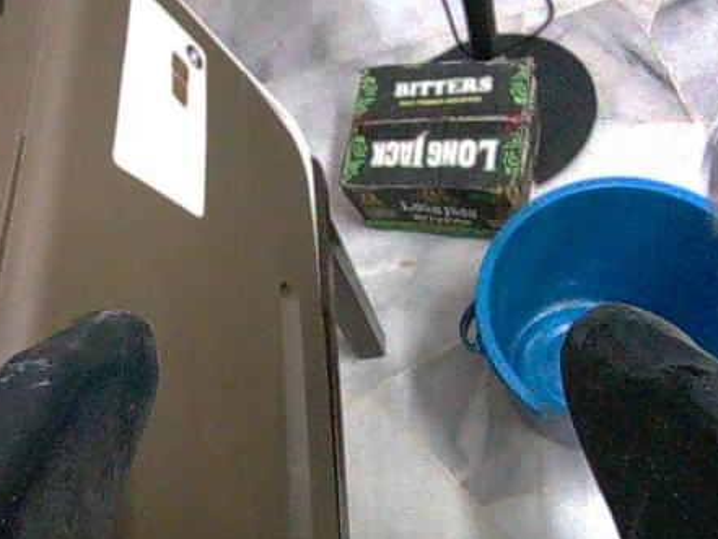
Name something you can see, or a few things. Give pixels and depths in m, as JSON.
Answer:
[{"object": "white sticker", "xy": [161, 101], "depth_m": 0.274}]

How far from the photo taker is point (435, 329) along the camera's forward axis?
0.90m

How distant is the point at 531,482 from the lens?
0.79 meters

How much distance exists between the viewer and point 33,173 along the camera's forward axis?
8.29 inches

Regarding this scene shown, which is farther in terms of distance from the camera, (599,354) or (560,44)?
(560,44)

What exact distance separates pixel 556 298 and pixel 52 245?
0.73 m

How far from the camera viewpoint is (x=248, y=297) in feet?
0.97

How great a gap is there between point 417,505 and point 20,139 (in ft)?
2.30

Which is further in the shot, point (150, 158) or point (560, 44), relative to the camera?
point (560, 44)

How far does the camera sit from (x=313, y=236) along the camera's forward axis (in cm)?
39.5

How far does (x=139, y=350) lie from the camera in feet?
0.30

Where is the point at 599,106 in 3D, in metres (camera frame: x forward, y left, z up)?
(0.986, -0.344, 0.232)

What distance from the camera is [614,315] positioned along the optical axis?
0.322ft

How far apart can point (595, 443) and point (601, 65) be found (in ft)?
3.37

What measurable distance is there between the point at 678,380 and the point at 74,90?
8.61 inches

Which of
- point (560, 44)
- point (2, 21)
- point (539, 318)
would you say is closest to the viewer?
point (2, 21)

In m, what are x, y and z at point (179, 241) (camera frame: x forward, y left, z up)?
(0.258, 0.071, 0.011)

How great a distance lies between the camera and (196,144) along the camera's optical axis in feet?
0.95
